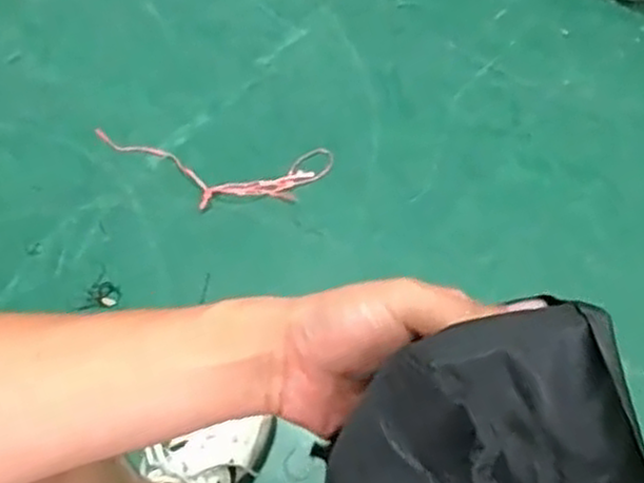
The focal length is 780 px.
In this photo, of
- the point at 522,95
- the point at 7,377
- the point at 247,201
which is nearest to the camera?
the point at 7,377

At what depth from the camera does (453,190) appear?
1169 mm

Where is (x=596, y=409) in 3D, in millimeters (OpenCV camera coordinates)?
(111, 68, 312)

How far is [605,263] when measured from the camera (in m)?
1.103

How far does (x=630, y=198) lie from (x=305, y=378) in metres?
0.941

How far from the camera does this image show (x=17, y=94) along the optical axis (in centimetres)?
126.2

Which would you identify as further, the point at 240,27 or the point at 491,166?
the point at 240,27

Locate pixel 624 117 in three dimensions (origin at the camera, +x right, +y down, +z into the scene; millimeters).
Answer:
(492, -201, 1256)

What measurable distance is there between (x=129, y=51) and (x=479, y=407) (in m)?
1.200

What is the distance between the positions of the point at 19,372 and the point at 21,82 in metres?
1.037

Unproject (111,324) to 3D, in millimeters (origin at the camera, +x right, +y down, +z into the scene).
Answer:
(-102, 40, 375)

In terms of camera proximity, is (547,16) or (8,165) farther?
(547,16)

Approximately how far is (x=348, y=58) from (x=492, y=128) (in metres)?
0.284

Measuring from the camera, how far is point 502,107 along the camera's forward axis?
1.264 m

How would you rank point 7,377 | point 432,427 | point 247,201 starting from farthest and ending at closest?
point 247,201, point 7,377, point 432,427

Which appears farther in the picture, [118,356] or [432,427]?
[118,356]

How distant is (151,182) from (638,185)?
74.0cm

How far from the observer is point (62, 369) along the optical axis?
0.360m

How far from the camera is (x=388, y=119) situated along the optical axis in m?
1.255

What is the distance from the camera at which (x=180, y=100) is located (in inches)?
49.96

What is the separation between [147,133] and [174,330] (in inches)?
35.50

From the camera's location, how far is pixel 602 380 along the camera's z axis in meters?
0.313

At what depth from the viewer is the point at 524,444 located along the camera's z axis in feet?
1.033
